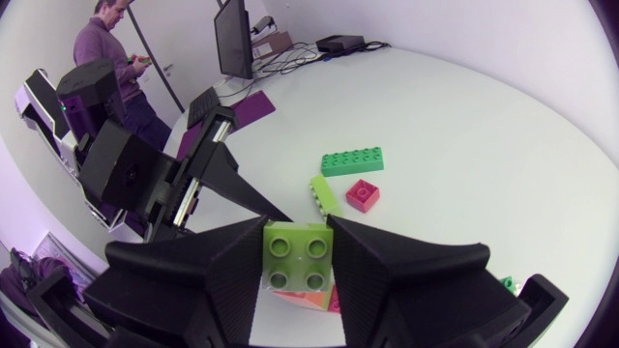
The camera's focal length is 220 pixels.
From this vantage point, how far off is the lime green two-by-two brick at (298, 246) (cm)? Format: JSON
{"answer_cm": 9.6}
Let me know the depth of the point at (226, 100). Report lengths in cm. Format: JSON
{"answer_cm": 88.6}
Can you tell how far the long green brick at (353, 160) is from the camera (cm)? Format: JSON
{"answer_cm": 31.9}
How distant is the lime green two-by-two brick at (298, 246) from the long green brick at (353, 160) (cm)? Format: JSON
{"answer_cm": 23.9}
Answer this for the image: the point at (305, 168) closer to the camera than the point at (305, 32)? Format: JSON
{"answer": true}
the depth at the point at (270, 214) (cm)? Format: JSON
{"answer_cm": 14.1}
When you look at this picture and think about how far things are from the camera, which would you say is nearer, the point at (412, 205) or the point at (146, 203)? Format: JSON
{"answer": "point at (146, 203)"}
